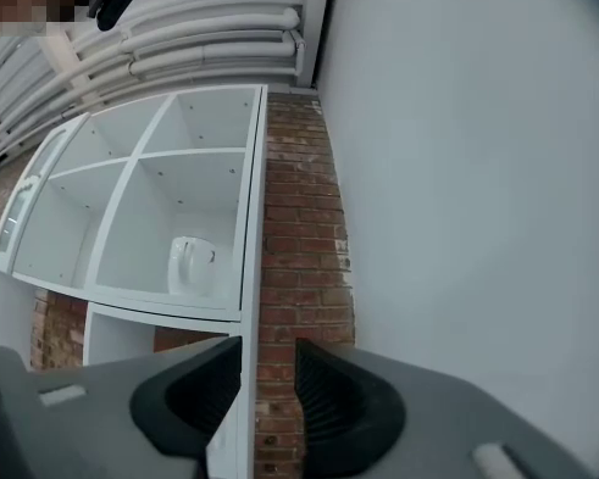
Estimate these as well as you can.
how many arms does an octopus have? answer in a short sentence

An octopus has eight arms.

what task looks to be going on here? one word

Reaching

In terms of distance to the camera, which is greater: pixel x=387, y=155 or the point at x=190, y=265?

pixel x=387, y=155

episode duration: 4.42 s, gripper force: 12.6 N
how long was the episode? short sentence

The episode lasted 4.42 s.

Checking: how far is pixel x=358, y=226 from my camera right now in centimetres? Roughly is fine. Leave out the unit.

62

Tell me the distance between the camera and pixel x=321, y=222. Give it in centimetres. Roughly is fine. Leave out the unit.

71

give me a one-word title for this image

Shelving

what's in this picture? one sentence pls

A gripper's two black-tipped fingers point toward a white cabinet with mostly empty open shelves, set against a brick wall with white pipes overhead.

